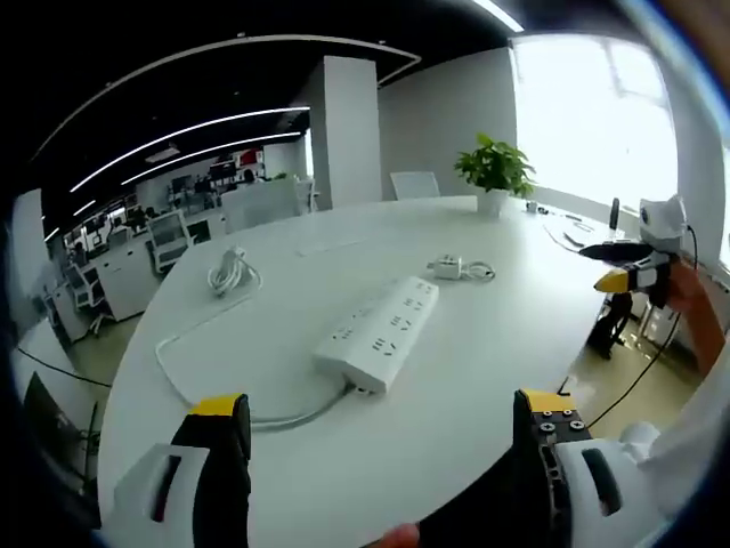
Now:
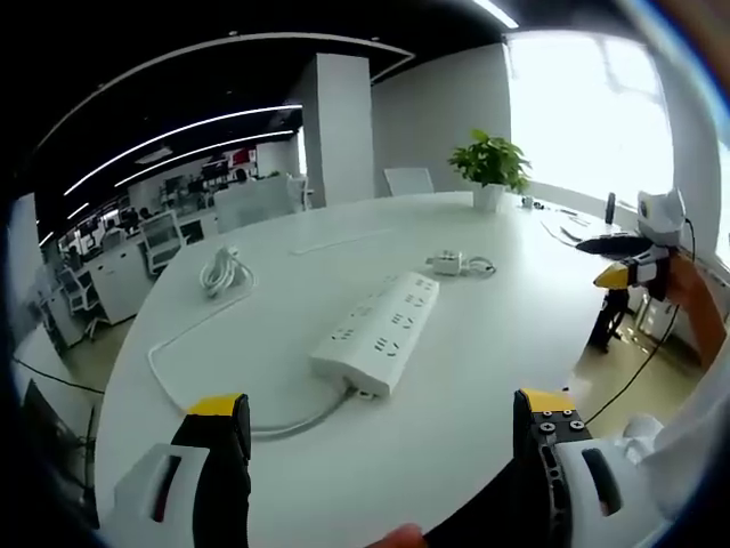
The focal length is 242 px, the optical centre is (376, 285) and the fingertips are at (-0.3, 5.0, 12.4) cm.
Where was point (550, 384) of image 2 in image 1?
[549, 385]
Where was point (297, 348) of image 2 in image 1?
[299, 346]
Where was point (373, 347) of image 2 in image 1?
[371, 347]
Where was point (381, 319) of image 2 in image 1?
[380, 320]
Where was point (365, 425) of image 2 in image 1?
[362, 420]
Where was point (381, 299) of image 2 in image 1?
[381, 302]
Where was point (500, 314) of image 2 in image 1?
[497, 318]
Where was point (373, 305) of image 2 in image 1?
[373, 307]
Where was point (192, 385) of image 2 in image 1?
[198, 380]
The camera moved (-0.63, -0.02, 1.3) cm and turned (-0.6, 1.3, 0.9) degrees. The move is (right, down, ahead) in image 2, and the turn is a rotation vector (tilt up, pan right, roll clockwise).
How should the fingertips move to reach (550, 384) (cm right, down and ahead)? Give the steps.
Same point in image 1: (549, 385)
Lens distortion: too large to triangulate
Estimated depth ≈ 19.5 cm
Right of the camera ≈ 18.7 cm
Down from the camera ≈ 10.6 cm
From the fingertips = (right, down, depth) − fingertips = (18.7, 10.6, 19.5) − (-0.3, 5.0, 12.4) = (19.0, 5.6, 7.1) cm
Between the fingers? no
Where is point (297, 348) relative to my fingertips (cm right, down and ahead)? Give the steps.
Same point in image 1: (299, 346)
Lens distortion: small
With the camera's turn undone = (299, 346) rotated by (0.6, -1.3, -0.9) degrees = (294, 345)
Disparity in x = 294 − 297 = -3 px, too small to triangulate
Estimated depth ≈ 28.1 cm
Right of the camera ≈ -9.9 cm
Down from the camera ≈ 7.8 cm
From the fingertips = (right, down, depth) − fingertips = (-9.9, 7.8, 28.1) − (-0.3, 5.0, 12.4) = (-9.6, 2.8, 15.7) cm
Between the fingers? no
